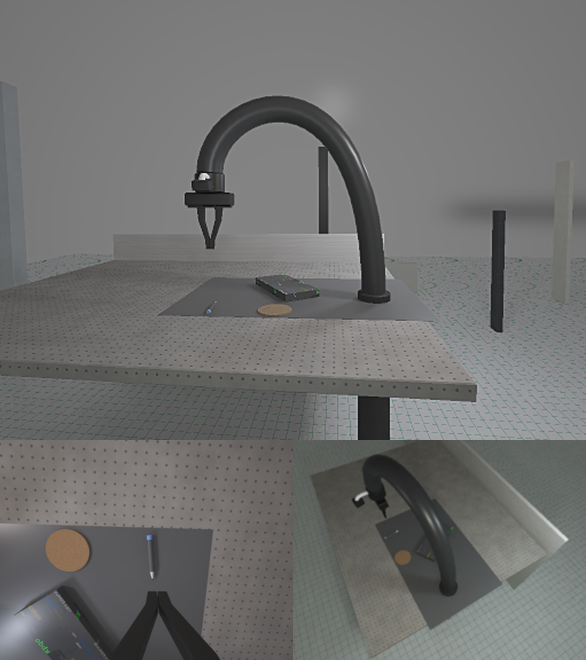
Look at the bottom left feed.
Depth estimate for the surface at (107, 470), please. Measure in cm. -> approximately 27.9 cm
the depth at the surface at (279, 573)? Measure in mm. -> approximately 319 mm
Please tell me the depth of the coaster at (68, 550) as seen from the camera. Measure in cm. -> approximately 30.4 cm
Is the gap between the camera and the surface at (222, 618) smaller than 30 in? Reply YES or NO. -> YES
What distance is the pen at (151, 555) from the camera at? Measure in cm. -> approximately 30.0 cm
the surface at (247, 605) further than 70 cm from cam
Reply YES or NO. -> NO
